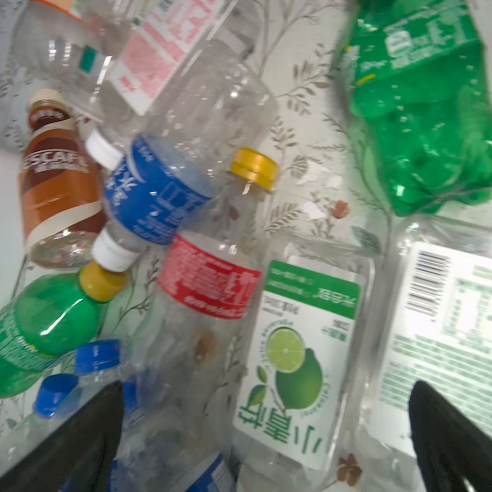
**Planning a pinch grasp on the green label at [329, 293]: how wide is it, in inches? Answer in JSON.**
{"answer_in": 0.7}

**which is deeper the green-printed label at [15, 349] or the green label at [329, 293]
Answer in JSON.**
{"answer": "green-printed label"}

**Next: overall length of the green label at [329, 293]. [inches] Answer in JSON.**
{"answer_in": 2.0}

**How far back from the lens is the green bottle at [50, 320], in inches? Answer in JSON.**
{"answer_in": 8.3}

